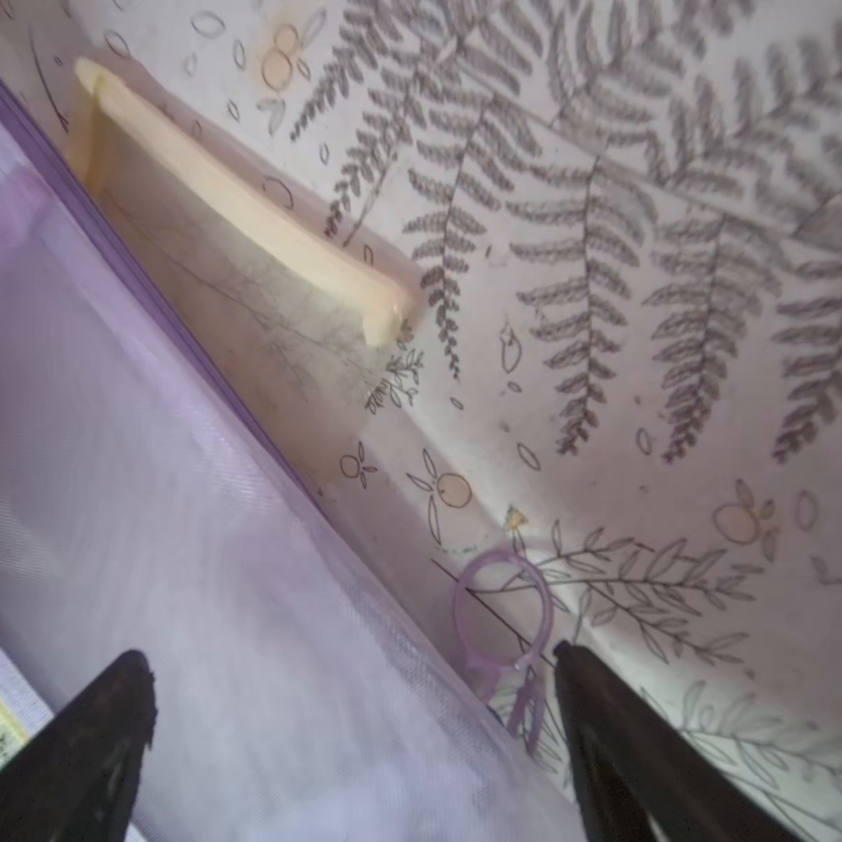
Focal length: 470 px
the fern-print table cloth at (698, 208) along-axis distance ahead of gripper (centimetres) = 3
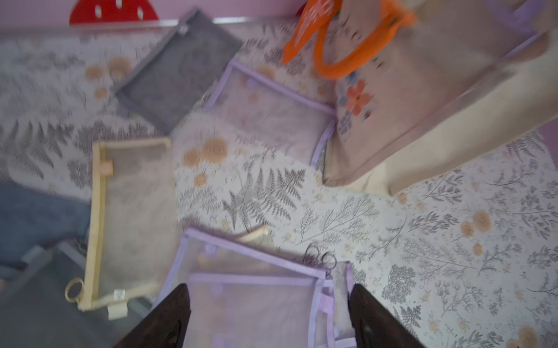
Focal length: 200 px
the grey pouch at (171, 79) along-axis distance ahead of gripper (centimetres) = 34
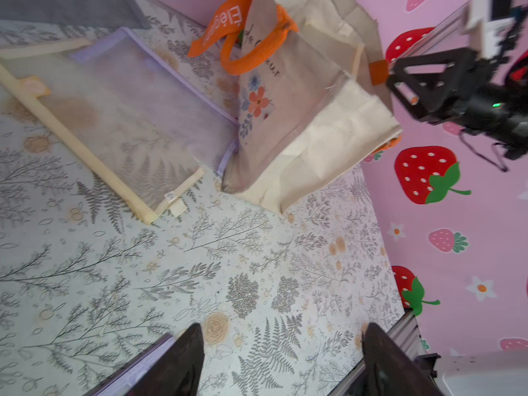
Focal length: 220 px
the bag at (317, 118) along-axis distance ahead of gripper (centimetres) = 23
